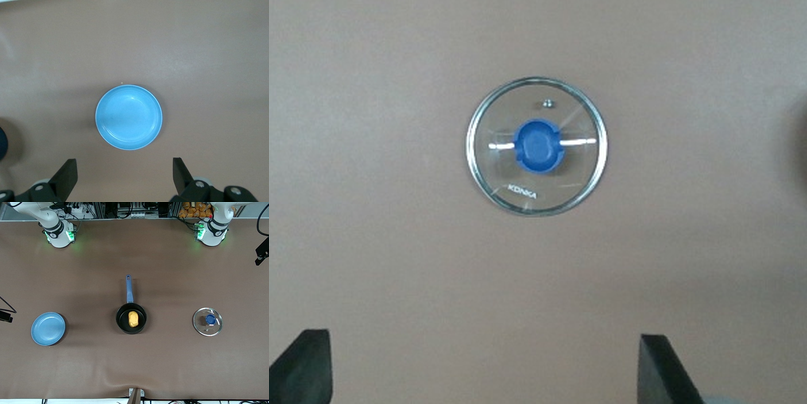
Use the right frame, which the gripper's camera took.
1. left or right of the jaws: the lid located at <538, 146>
right
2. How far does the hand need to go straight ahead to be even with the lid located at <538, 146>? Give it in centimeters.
44.4
